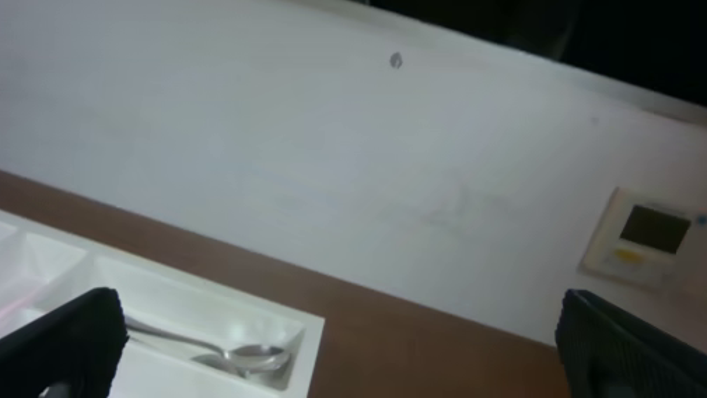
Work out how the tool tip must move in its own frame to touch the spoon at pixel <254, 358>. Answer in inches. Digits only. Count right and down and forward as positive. [-3, 12, 10]
